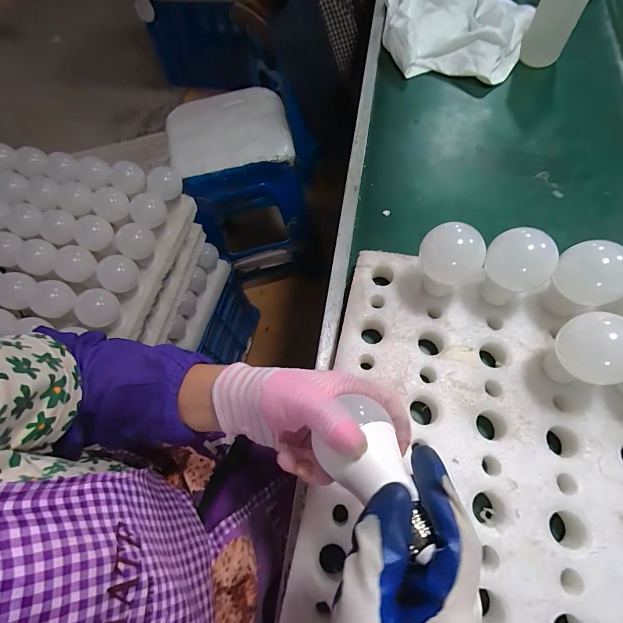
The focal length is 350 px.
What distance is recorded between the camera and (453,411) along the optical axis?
0.33 meters

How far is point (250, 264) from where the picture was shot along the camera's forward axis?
1.09m

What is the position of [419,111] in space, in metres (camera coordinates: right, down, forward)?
(0.171, -0.317, 0.547)

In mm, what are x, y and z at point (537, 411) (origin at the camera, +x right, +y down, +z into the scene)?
(211, 93, 323)

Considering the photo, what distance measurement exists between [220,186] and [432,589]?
84.2cm

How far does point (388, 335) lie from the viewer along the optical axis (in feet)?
1.20

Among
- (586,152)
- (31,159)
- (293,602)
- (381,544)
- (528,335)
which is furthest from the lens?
(31,159)

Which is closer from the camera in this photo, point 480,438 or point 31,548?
point 31,548

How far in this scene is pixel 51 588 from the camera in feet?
0.59

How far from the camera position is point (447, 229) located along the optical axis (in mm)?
329

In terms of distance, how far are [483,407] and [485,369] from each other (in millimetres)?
38

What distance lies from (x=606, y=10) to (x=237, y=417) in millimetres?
906

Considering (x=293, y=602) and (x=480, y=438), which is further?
(x=480, y=438)

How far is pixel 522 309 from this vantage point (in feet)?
1.19

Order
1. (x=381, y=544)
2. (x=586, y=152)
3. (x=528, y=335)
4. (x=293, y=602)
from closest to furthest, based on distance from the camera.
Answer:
(x=381, y=544)
(x=293, y=602)
(x=528, y=335)
(x=586, y=152)

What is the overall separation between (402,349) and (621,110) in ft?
1.68

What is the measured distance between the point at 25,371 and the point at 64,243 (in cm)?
41.2

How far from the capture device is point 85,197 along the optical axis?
60.1 centimetres

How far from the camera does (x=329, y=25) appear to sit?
97.7 cm

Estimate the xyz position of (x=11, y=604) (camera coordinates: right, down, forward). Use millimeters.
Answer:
(-143, 139, 165)

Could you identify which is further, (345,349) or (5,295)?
(5,295)

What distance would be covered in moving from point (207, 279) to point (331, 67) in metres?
0.79

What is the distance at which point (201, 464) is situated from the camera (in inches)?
15.34
